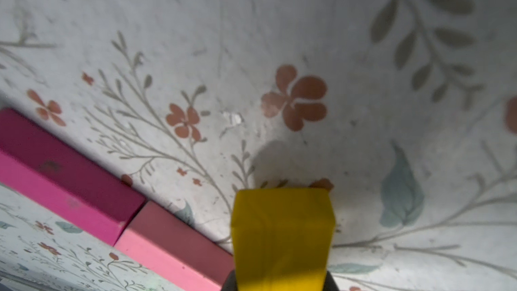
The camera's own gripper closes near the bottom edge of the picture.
Question: What lateral and vertical jog brings the TCP onto the line toward the held block at pixel <281, 253>?
Answer: left: 0.0 inches, up: 1.3 inches

Question: depth from camera for the held block at pixel <281, 253>
Answer: 2.7 inches

